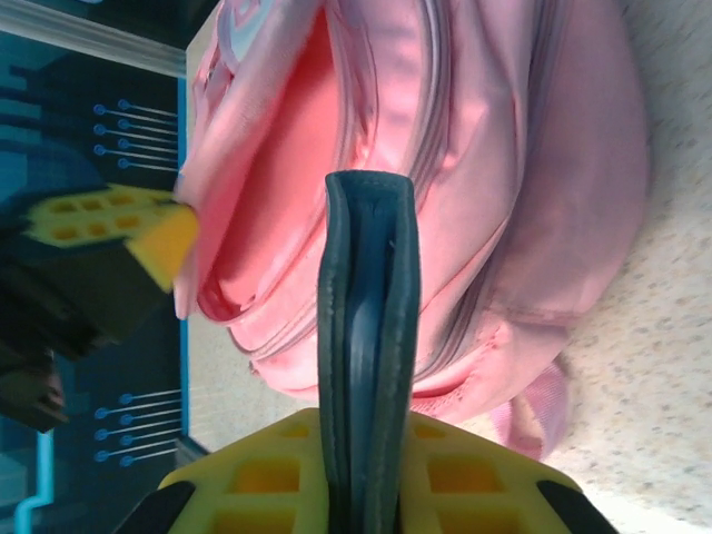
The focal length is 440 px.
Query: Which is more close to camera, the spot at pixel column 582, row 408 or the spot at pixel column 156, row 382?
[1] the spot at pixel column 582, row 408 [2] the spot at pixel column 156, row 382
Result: 1
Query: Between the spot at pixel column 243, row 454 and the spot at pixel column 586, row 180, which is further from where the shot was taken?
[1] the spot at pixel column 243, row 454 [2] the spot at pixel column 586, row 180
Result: 2
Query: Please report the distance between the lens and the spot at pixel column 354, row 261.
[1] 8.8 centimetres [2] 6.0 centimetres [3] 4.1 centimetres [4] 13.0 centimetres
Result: 2
